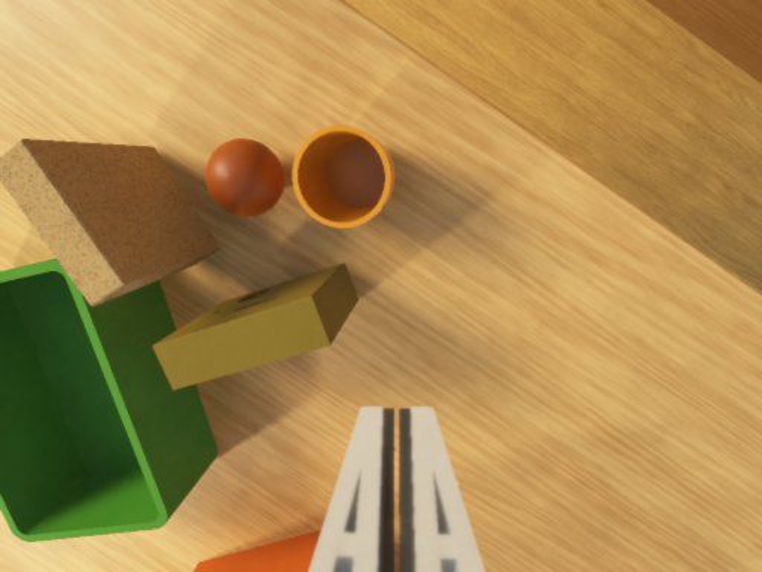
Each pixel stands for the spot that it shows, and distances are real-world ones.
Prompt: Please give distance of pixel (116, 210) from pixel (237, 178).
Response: 5.9 centimetres

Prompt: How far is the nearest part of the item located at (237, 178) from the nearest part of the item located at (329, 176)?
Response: 1.6 centimetres

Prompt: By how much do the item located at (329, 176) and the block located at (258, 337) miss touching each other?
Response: 2.9 centimetres

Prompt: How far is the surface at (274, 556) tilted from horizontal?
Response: 90 deg

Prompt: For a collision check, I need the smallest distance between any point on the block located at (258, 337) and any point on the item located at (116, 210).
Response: 2.9 centimetres

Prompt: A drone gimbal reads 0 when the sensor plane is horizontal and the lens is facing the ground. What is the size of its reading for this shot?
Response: 17 deg

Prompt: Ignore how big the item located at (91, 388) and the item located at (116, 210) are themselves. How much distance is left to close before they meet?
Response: 2.3 centimetres

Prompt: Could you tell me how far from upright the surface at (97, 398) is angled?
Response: 90 deg

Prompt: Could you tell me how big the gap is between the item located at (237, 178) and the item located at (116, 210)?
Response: 2.6 centimetres

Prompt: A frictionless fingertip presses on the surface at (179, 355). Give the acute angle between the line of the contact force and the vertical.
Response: 0 deg

